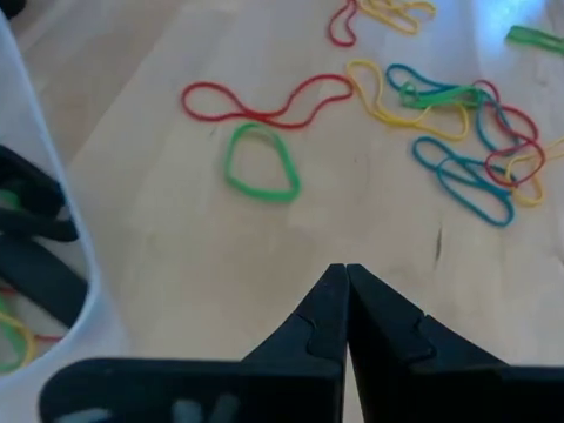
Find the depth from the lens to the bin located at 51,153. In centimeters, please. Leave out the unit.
24.3

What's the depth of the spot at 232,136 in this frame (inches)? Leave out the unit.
10.5

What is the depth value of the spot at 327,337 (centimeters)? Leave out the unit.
6.4

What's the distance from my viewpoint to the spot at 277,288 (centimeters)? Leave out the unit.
21.1

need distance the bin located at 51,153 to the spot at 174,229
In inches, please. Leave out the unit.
3.8

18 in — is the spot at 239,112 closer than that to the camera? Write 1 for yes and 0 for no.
1

